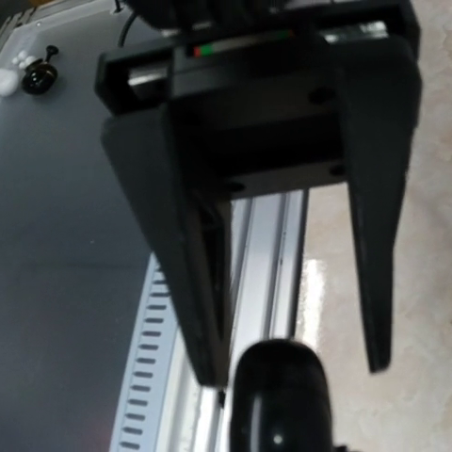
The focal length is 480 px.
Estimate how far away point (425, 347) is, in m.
0.300
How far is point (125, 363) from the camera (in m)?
0.361
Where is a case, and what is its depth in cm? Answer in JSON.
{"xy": [279, 400], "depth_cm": 8.4}
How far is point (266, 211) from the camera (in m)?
0.389
